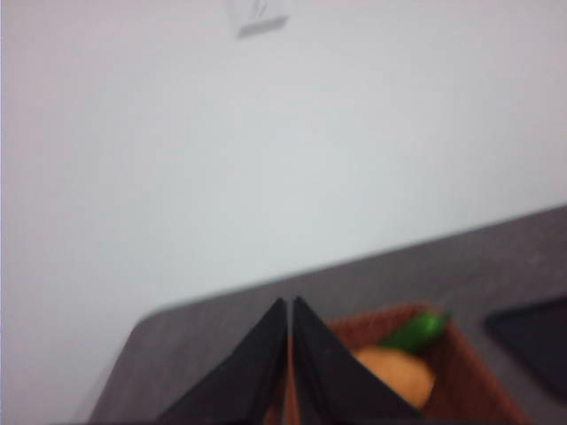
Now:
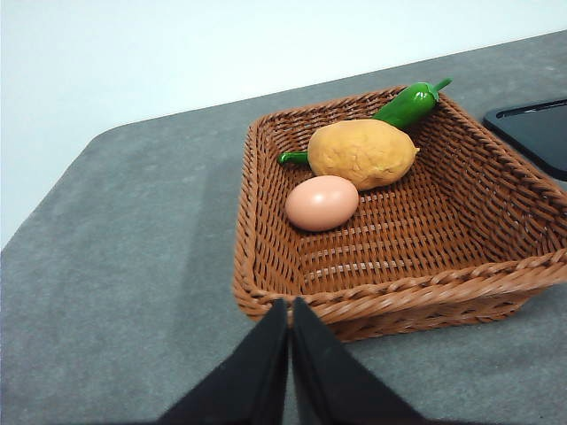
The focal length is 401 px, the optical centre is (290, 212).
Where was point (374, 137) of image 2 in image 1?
[396, 377]
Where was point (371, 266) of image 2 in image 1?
out of view
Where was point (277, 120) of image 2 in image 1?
hidden
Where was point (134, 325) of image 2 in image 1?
out of view
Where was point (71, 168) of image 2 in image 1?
[118, 366]
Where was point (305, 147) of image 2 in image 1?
hidden
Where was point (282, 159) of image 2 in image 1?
hidden
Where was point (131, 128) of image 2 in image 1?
[169, 315]
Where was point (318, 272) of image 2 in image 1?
out of view
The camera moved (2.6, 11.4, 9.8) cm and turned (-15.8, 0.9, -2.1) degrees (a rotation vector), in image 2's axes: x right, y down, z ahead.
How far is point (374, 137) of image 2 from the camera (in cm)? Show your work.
Same point in image 1: (396, 377)
Lens distortion: small
Without the rotation = (396, 377) rotated by (15.8, -0.9, 2.1) degrees = (378, 261)
Parallax in y = 261 - 137 = 124 px
Pixels from centre = 261 - 212 = 49 px
Depth = (focal length · move down - pixels from centre · move ahead) / parallax = (401 · 11.4 - 49 · 9.8) / 124 = (4571.4 - 480.2) / 124 = 4091.2 / 124 = 33.0 cm
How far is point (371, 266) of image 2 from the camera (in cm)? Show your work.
Same point in image 1: out of view, so can't triangulate
Depth by eye ≈ 28.8 cm
